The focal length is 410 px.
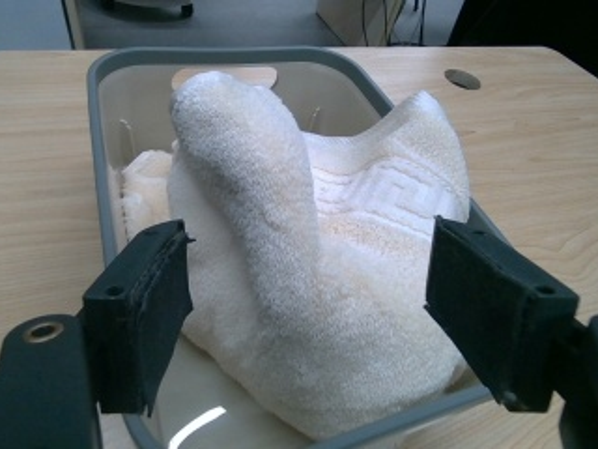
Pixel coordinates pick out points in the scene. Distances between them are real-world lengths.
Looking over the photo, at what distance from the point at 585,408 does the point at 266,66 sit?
29.9cm

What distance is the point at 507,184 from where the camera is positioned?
41.1 centimetres

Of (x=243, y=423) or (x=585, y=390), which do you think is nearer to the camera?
(x=585, y=390)

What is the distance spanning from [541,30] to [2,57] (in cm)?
139.8

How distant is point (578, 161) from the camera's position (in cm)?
46.4

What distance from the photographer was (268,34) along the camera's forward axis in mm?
1773

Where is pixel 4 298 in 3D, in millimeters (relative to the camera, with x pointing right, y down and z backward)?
(-176, 44, -228)

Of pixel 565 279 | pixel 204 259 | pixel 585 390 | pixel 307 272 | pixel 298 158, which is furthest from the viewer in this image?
pixel 565 279

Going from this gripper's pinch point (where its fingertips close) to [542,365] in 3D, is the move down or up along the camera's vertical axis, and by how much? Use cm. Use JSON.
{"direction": "down", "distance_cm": 1.7}

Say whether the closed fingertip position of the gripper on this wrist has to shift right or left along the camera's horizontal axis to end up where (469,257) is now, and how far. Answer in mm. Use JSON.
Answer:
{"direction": "right", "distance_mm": 35}

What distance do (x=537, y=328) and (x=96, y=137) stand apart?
0.206 meters

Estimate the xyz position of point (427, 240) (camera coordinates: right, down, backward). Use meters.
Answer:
(0.058, 0.007, -0.189)

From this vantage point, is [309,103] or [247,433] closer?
[247,433]

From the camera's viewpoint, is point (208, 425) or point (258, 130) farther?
point (208, 425)

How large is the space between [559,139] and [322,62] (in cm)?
32.7

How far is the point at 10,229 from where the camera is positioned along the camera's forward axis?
0.847 feet

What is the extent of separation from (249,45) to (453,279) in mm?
1773

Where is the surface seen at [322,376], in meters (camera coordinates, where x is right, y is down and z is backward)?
(0.008, 0.057, -0.153)

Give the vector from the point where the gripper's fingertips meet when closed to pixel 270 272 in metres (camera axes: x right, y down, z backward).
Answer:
(-0.012, 0.010, -0.037)

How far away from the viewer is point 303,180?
16.4 centimetres

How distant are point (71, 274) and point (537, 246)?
1.202ft

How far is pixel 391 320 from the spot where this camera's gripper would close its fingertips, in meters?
0.059

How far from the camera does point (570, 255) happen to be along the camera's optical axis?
36.2cm

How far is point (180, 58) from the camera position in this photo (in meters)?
0.283

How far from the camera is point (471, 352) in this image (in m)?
0.087

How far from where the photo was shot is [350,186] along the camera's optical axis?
222 millimetres

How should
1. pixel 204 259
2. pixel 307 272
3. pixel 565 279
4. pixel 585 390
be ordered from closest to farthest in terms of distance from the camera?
1. pixel 585 390
2. pixel 307 272
3. pixel 204 259
4. pixel 565 279
